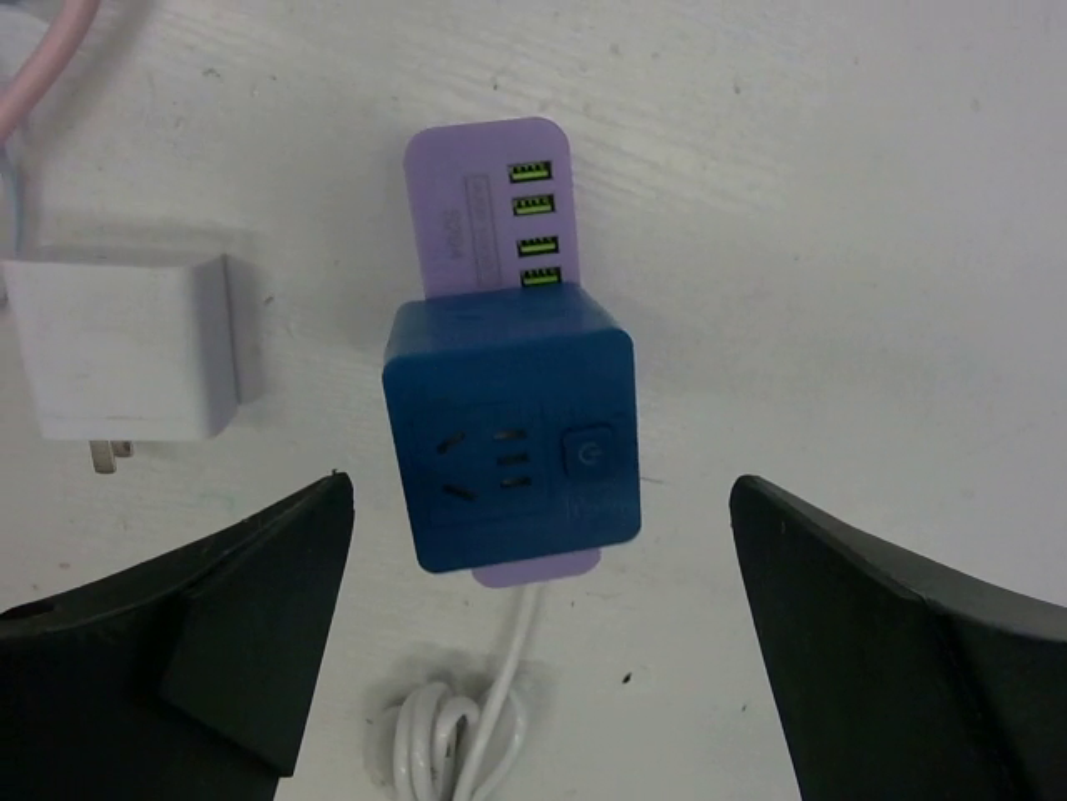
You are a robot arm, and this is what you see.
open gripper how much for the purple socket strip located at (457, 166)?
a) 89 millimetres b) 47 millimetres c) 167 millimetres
b
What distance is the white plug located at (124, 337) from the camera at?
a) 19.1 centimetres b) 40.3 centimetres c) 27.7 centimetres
a
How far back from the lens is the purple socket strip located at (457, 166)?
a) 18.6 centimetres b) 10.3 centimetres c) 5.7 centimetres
a
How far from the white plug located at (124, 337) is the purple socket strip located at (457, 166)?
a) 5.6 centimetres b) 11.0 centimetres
b
